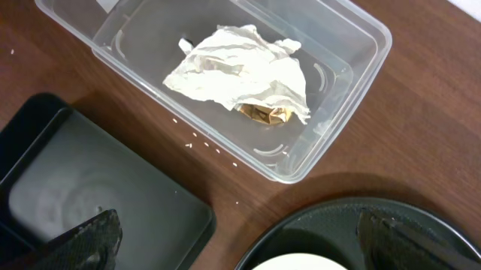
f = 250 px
Which side of the frame, left or right, holds the shallow black tray near <316, 232>?
A: left
B: right
=> B
To slide the shallow black tray near <316, 232> to the horizontal centre of the photo, which way should it move, left or right?
A: right
B: left
=> B
